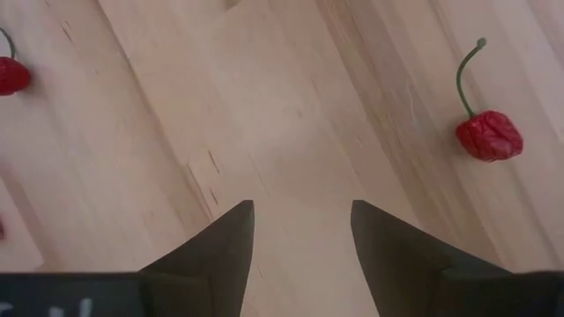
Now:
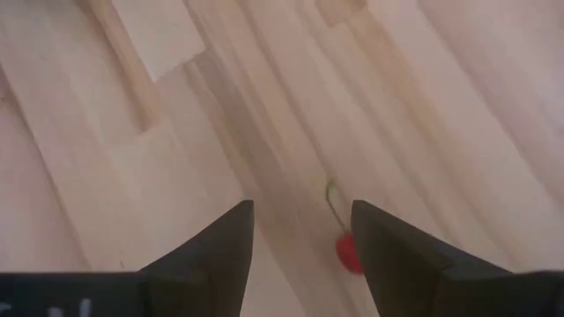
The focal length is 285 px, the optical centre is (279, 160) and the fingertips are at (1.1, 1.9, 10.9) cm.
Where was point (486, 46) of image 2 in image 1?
out of view
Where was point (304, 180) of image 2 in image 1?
[426, 67]
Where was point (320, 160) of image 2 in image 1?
[448, 42]
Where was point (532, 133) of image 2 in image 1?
out of view
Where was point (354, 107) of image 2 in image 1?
out of view
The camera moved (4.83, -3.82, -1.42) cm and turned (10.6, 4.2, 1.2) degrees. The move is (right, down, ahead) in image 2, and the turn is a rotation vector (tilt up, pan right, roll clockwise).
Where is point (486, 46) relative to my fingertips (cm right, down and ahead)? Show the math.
In image 1: out of view, so can't triangulate
Depth by eye ~ 15.8 cm
Right of the camera ~ 11.6 cm
Down from the camera ~ -6.5 cm
Offset = (right, down, depth) - fingertips = (11.6, -6.5, 15.8) - (1.1, 1.9, 10.9) = (10.5, -8.4, 4.9) cm
Between the fingers? no
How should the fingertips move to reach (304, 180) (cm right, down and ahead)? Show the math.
In image 1: (426, 67)
Lens distortion: small
Corrected for the turn = (426, 67) rotated by (-10.6, -4.2, -1.2) degrees = (394, 122)
Parallax in x = 394 - 304 = 90 px
Pixels from centre = 394 - 279 = 115 px
Depth = (focal length * move right - pixels from centre * move ahead) / parallax = (285 * 4.83 - 115 * (-1.42)) / 90 = (1376.55 - (-163.3)) / 90 = 1539.85 / 90 = 17.1 cm
Right of the camera = (x - centre x) * depth / focal length = (304 - 279) * 17.1 / 285 = 1.5 cm
Down from the camera = (y - centre y) * depth / focal length = (180 - 160) * 17.1 / 285 = 1.2 cm
Offset = (right, down, depth) - fingertips = (1.5, 1.2, 17.1) - (1.1, 1.9, 10.9) = (0.4, -0.7, 6.2) cm
Between the fingers? no
